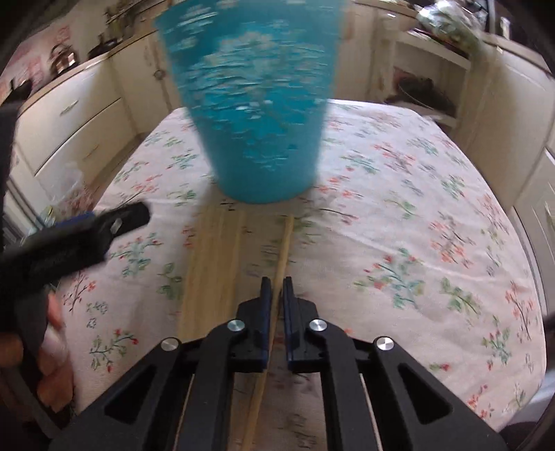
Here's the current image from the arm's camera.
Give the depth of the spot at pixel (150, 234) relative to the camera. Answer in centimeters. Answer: Roughly 16.3 centimeters.
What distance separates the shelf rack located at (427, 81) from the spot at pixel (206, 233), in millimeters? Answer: Close to 1038 millimeters.
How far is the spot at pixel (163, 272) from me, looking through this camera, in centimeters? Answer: I'd estimate 14.0 centimeters.
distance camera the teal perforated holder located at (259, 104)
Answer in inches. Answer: 4.1 inches, roughly.
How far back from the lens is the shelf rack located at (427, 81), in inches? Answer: It's roughly 22.2 inches from the lens.
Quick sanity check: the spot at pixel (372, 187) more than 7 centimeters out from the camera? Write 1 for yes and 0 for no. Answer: 1
